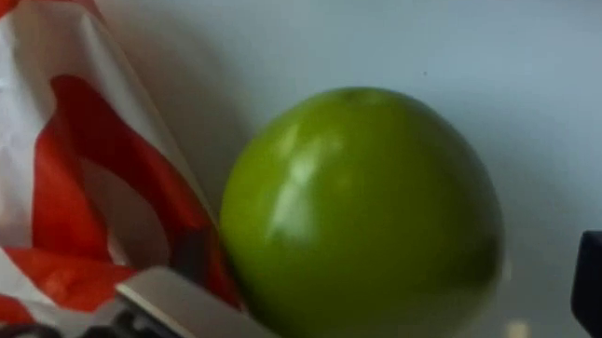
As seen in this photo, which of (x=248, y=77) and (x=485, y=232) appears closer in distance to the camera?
(x=485, y=232)

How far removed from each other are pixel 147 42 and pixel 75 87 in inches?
1.44

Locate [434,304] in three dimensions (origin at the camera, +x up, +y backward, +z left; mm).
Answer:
(-29, -150, -29)

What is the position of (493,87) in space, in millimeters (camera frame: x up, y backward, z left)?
(23, -192, -53)

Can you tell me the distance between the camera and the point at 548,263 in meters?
0.202

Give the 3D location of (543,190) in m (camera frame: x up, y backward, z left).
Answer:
(-0.006, -0.198, -0.069)

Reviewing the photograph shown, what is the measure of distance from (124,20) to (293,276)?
0.289 feet

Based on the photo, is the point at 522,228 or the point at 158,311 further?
the point at 522,228

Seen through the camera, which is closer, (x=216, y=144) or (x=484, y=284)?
(x=484, y=284)

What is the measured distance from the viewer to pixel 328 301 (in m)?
0.146

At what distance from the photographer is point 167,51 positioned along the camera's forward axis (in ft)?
0.611

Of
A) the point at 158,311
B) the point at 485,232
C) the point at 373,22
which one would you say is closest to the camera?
the point at 158,311

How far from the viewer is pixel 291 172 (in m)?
0.144

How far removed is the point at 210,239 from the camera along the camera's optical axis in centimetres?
14.2

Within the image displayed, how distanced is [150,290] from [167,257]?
0.051 meters

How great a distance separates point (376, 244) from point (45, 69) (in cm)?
8.2

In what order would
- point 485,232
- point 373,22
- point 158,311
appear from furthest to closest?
point 373,22 → point 485,232 → point 158,311

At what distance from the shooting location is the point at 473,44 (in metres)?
0.189

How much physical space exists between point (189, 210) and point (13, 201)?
0.130ft

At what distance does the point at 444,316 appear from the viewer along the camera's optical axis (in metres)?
0.152

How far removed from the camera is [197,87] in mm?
189

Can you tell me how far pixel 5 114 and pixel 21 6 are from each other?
0.078 ft

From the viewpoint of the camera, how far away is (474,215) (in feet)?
0.496
